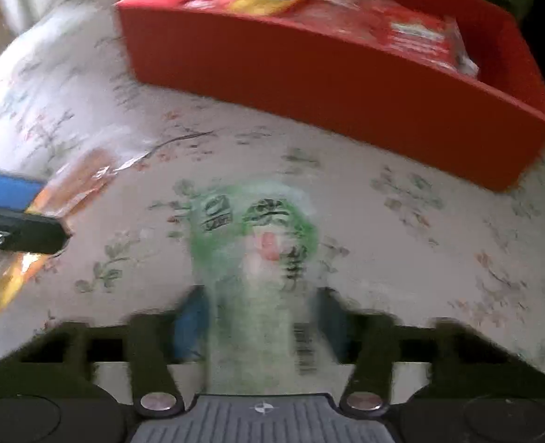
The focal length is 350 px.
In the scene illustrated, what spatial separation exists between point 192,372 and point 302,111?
0.159 m

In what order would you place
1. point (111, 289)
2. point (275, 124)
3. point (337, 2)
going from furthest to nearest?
point (337, 2) → point (275, 124) → point (111, 289)

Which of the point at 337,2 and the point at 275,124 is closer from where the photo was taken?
the point at 275,124

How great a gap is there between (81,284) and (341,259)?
0.435 feet

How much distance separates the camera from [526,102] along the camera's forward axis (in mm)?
178

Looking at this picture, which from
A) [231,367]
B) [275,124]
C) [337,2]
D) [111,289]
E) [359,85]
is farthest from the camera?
[337,2]

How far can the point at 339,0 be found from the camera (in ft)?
0.786

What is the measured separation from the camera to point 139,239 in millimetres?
171

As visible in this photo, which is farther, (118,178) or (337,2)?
(337,2)

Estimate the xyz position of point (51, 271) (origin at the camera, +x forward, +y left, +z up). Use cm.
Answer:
(16.1, 12.0, -2.7)

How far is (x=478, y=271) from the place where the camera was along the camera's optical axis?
0.536ft

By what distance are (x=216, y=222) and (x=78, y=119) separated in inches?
5.43

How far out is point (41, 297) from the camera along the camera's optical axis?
15.4cm

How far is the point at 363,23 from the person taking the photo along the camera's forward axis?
230 mm

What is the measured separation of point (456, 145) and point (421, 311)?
0.100m

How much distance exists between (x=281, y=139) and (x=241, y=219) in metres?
0.062

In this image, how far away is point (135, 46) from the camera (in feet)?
0.695

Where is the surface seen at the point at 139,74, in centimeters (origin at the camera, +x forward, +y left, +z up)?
(22.7, 9.7, 10.8)

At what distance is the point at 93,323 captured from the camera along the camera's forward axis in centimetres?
15.0

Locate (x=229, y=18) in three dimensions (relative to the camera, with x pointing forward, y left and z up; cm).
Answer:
(17.5, 2.4, 11.6)

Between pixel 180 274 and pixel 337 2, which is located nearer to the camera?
pixel 180 274

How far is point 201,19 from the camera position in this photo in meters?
0.181

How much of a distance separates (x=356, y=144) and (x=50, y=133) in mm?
208
